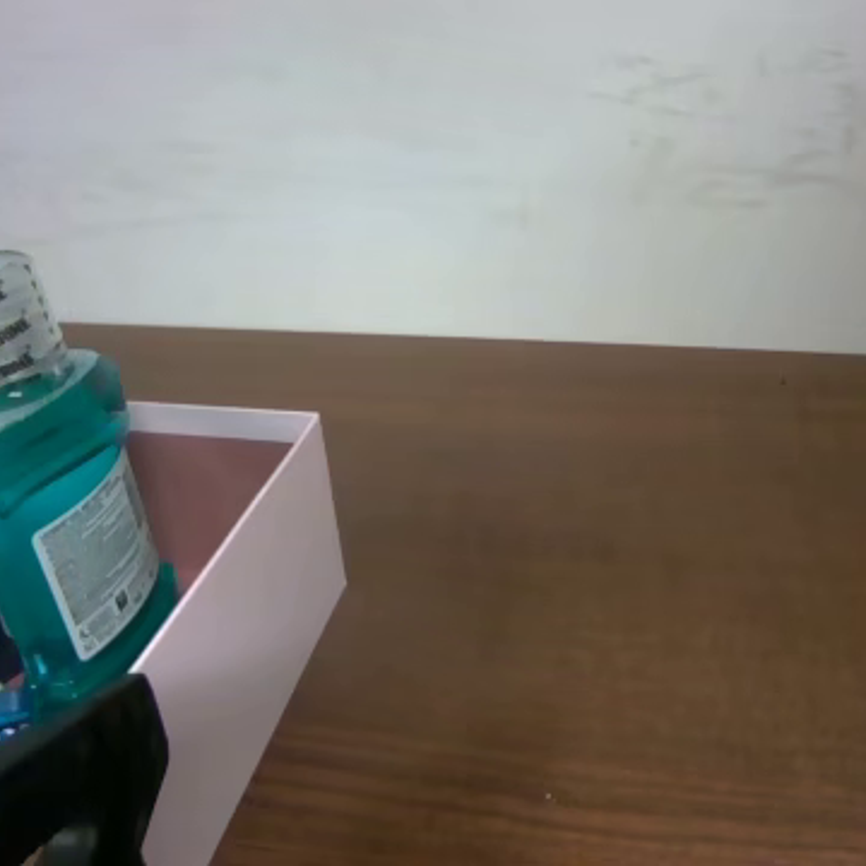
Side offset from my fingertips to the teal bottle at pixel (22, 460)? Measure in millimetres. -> 160 mm to the left
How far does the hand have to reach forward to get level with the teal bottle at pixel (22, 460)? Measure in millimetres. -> approximately 141 mm
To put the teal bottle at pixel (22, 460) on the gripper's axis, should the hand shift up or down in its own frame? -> down
